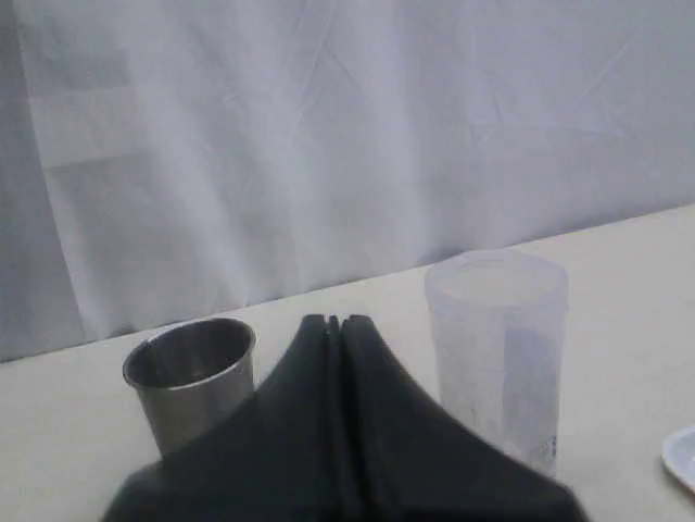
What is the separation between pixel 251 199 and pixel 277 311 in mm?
143

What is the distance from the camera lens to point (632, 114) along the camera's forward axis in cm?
77.8

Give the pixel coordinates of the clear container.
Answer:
(498, 348)

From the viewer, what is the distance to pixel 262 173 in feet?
2.13

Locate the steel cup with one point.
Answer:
[193, 375]

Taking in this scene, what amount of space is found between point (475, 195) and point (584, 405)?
37.3cm

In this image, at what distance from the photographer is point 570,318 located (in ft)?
1.79

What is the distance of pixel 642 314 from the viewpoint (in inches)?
20.90

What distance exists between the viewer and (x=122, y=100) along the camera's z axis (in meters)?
0.58

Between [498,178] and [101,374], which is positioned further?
[498,178]

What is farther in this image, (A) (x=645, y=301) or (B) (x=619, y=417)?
(A) (x=645, y=301)

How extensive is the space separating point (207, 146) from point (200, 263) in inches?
5.74

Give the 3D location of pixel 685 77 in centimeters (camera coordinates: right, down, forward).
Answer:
(49.6, -23.2, 78.7)

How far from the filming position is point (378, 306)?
2.089 feet

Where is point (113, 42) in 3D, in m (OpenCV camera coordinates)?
(-0.241, -0.201, 0.561)

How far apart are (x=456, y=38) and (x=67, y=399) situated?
0.61 meters

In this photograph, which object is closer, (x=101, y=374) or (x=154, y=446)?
(x=154, y=446)

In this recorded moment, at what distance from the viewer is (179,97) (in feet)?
1.96

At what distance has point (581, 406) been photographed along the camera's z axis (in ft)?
1.40
